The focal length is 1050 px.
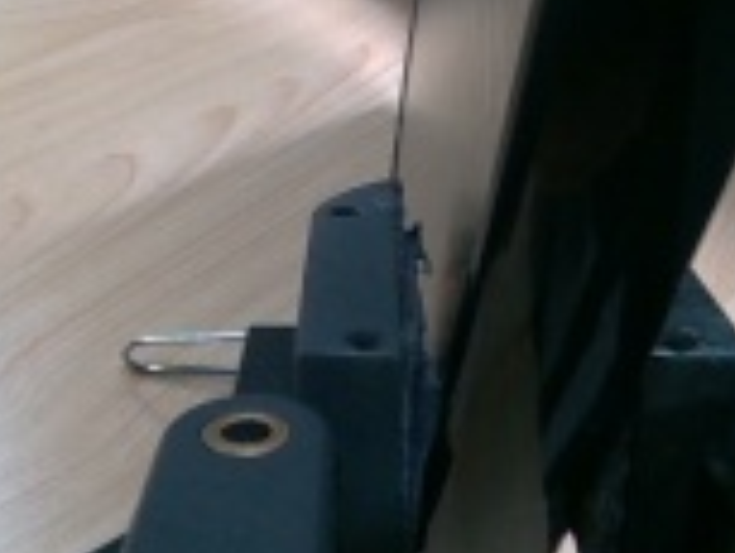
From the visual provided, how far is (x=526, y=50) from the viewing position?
6.6 cm

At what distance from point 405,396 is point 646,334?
1.9cm

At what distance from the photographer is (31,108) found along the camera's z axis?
1.118 ft

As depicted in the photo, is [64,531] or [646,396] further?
[64,531]

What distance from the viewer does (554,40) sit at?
6.5cm

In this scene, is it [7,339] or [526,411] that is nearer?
[526,411]

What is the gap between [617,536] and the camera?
0.083 metres

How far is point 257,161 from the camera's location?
1.214 feet

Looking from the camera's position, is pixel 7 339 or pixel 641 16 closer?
pixel 641 16

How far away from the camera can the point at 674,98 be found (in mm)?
65

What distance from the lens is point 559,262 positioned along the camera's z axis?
7.4 cm

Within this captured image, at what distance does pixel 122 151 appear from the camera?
34.5 centimetres

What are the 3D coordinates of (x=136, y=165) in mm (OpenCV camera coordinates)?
(-76, -37, 344)

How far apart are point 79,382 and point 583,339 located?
23.2 centimetres

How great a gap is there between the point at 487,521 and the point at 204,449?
29mm

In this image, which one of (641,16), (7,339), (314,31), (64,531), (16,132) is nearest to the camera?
(641,16)

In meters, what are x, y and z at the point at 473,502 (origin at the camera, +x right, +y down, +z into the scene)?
(0.009, 0.019, 0.090)

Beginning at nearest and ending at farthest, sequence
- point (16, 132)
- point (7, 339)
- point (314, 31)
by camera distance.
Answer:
point (7, 339) → point (16, 132) → point (314, 31)

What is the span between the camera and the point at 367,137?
403 millimetres

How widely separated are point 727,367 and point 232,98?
0.323 m

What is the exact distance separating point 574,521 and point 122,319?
23.5 cm

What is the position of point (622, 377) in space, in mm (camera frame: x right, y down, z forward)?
(19, 8, 78)
